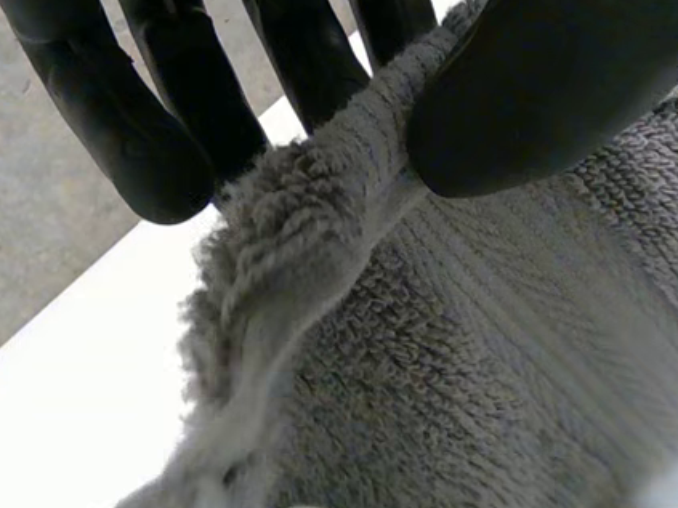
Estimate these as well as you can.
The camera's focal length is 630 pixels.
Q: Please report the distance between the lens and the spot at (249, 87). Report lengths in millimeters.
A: about 601 mm
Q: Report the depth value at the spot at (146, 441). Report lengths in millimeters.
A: about 346 mm
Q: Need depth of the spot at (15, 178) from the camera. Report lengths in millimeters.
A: about 541 mm
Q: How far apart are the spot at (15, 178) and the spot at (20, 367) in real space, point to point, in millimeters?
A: about 161 mm
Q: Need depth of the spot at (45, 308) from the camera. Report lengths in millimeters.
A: about 582 mm
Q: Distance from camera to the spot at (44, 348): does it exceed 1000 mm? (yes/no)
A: no
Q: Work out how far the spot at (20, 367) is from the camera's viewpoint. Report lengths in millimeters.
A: about 519 mm
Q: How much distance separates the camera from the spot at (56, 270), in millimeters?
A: about 581 mm
